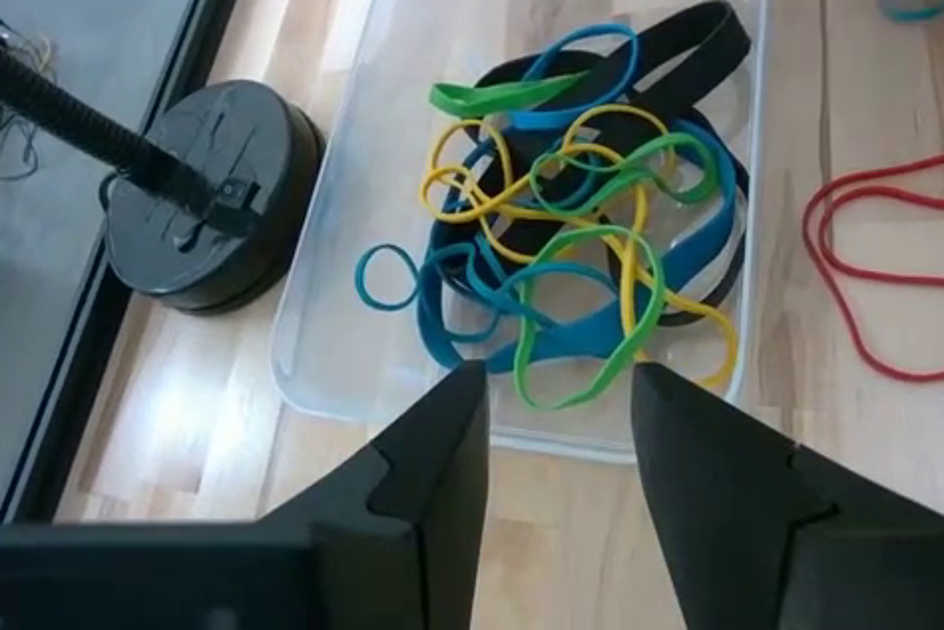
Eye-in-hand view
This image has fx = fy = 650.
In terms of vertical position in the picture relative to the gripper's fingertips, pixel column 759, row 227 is further up.
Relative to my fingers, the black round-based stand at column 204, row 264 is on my left.
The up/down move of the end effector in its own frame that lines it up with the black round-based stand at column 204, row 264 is 4.3 cm down.
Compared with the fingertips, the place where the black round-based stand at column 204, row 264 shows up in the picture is higher.
